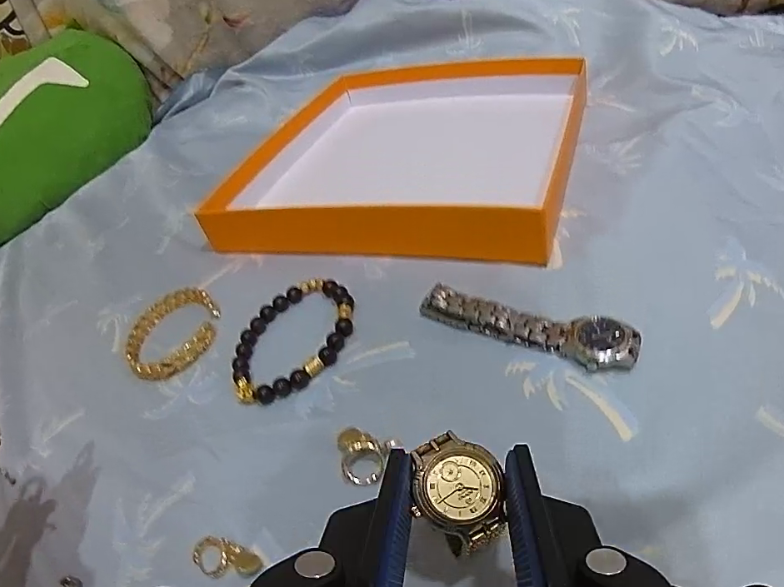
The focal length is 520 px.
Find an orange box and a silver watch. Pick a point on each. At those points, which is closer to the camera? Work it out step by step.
Orange box: pixel (417, 161), depth ≈ 32.1 cm
Silver watch: pixel (589, 340), depth ≈ 19.0 cm
Comparison: 19.0 < 32.1
Closer to the camera: silver watch
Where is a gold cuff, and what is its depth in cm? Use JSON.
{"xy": [191, 295], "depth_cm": 25.9}
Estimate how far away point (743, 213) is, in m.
0.23
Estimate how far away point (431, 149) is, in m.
0.33
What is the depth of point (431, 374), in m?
0.20
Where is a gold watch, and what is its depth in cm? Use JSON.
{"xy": [455, 476], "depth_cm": 11.9}
